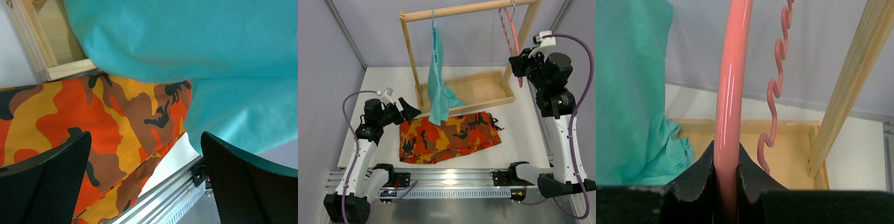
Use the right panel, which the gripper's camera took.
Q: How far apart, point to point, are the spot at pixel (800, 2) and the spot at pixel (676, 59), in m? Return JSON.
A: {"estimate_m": 0.404}
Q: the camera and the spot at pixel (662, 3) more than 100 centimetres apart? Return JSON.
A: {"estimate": false}
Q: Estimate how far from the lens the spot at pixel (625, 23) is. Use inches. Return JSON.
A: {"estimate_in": 16.4}
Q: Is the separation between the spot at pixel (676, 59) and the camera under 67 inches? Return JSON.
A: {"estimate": true}
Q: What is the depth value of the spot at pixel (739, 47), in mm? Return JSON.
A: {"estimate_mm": 102}
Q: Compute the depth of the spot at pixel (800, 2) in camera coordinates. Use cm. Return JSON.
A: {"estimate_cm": 50.9}
